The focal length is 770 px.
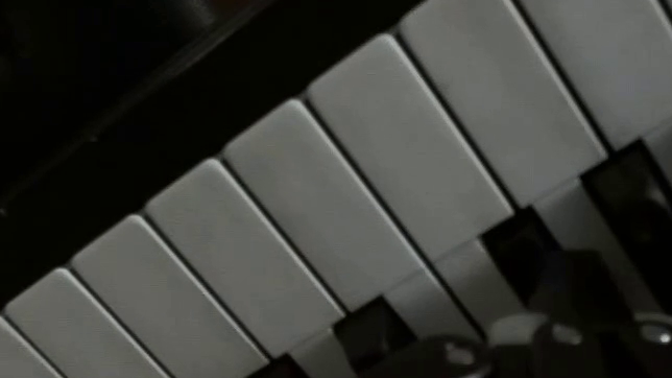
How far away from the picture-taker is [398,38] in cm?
15.6

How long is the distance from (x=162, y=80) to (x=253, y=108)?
0.025 meters

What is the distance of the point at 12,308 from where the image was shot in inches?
7.68

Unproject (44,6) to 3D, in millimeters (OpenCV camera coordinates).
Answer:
(-166, -104, 466)

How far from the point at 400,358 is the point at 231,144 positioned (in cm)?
7.2

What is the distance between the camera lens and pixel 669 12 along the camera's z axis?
145 mm

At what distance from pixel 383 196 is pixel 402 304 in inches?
1.05

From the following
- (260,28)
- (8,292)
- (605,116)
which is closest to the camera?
(605,116)

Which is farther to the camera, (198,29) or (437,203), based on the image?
(198,29)

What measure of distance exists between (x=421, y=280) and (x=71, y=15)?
358 mm

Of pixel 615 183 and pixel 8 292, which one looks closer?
pixel 615 183

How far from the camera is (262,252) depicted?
17.8 centimetres

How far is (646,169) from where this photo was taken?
0.152 m

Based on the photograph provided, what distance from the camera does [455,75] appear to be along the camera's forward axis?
0.513ft

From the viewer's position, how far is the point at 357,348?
17.6 cm

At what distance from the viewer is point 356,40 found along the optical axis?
16.6cm

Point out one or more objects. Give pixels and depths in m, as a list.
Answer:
- black key (521, 242): 0.163 m

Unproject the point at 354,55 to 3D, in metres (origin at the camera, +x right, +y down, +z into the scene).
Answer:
(0.004, -0.027, 0.159)
